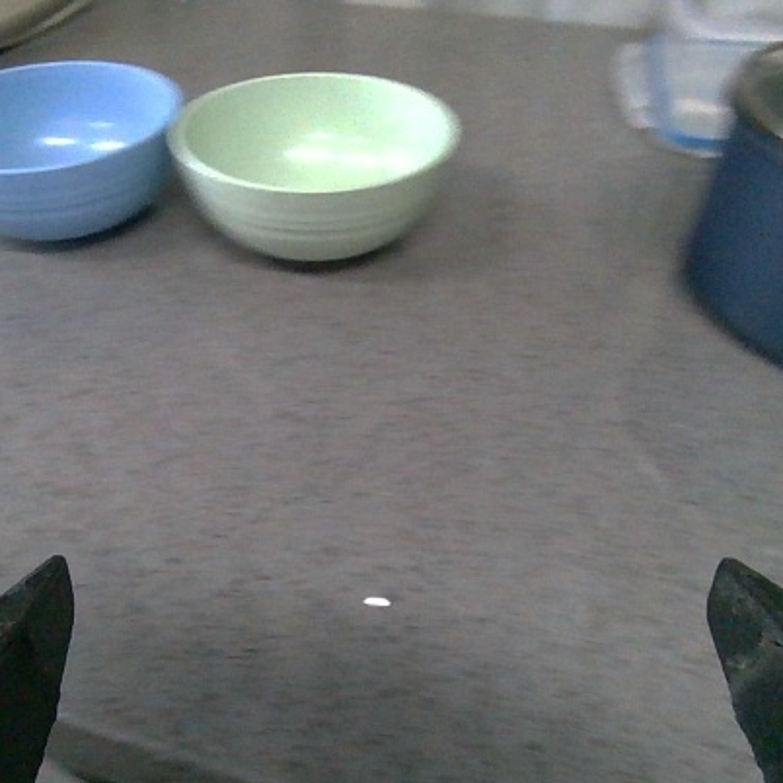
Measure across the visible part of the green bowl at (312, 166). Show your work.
Real size ≈ 11.8 cm
Edges: (178, 167), (441, 167)
Size in pixels = 441 − 178 = 263 px
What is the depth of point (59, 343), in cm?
33.7
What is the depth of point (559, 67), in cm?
58.3
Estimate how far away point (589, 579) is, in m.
0.245
